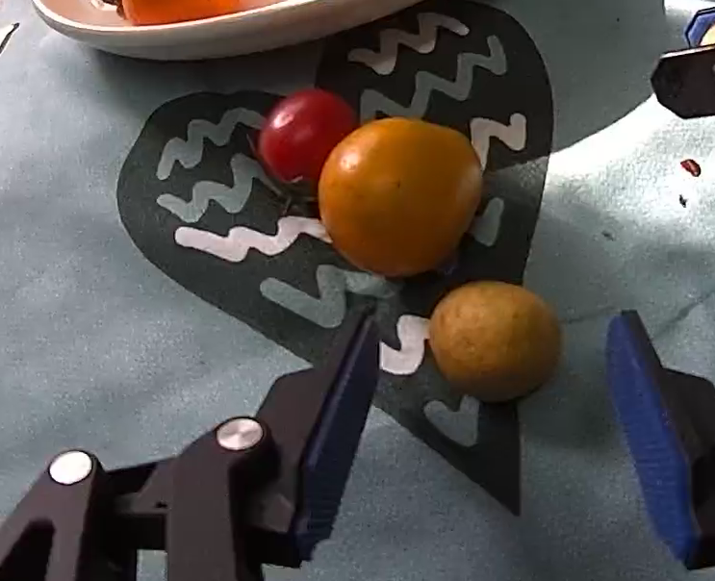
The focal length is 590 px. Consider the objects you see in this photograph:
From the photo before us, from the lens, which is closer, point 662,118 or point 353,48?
point 662,118

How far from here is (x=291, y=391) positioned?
98 mm

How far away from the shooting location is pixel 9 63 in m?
0.236

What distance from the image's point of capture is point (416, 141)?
0.435 ft

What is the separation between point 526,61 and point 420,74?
37mm

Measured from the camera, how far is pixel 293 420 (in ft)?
0.297

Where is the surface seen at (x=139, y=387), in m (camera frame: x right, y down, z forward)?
(-0.060, 0.028, 0.152)

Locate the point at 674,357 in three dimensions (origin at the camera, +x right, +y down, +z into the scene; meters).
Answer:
(0.075, 0.019, 0.128)

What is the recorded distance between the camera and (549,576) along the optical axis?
0.113 m

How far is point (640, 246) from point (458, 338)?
6.1 centimetres

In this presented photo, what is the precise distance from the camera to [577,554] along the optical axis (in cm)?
11.4

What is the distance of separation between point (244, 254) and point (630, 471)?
0.113 m

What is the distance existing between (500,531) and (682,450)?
0.195 feet

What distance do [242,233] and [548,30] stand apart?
0.410ft

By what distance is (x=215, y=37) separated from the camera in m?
0.165

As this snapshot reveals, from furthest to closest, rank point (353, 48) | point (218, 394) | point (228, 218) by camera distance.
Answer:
point (353, 48), point (228, 218), point (218, 394)

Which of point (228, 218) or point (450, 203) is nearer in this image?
point (450, 203)

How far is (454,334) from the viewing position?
0.124m

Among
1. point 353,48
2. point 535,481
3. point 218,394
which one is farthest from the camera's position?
point 353,48

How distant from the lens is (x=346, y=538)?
12.6 cm

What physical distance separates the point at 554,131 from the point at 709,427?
117 millimetres

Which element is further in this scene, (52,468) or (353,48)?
(353,48)

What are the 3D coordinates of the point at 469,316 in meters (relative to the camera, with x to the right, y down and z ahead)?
(0.023, 0.006, 0.123)
